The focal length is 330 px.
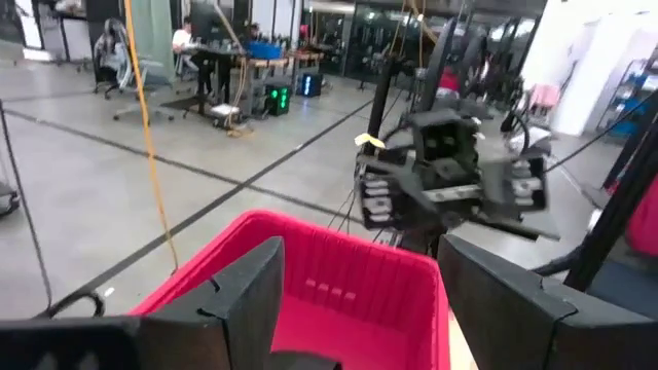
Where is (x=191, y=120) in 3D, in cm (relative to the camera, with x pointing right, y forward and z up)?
(-201.0, 476.2, 97.0)

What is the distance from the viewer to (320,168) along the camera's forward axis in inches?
154.45

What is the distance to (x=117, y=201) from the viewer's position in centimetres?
265.3

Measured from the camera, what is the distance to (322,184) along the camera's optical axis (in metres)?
3.553

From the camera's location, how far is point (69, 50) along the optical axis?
18.696ft

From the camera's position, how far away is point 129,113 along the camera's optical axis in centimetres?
460.7

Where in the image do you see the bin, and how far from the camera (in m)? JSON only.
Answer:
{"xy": [339, 278], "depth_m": 0.762}

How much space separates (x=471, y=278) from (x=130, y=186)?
333.3cm

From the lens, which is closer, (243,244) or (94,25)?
(243,244)

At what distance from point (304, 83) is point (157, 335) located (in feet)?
22.509

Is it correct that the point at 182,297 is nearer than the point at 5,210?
Yes

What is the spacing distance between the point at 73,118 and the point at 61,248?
9.142ft

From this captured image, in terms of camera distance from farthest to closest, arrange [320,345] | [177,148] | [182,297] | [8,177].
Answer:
[177,148], [8,177], [320,345], [182,297]

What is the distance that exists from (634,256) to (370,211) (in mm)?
2418

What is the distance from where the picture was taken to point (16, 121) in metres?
3.763

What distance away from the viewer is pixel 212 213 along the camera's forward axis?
2739 millimetres

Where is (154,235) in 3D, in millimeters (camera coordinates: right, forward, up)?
(-1253, 2343, -337)

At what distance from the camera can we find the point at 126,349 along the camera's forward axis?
0.036 meters
